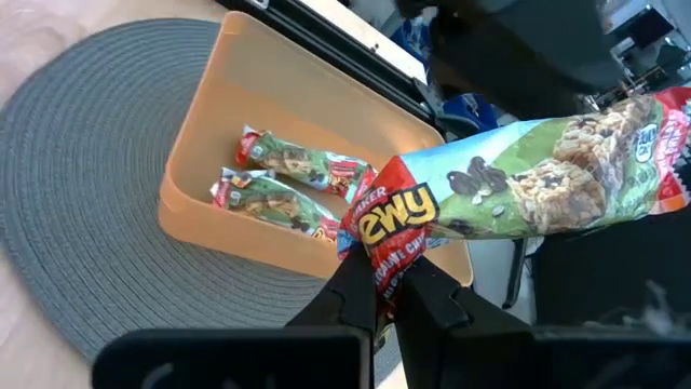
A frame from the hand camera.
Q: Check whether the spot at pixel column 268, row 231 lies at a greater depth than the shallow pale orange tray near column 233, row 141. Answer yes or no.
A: No
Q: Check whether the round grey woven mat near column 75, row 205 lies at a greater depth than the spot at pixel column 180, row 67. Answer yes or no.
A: No
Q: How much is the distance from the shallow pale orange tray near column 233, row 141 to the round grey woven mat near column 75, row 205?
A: 12 centimeters
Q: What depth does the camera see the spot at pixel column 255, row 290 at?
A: 24 centimeters
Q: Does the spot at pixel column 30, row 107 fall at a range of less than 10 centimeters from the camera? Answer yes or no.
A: No
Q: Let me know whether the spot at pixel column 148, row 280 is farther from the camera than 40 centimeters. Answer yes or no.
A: No
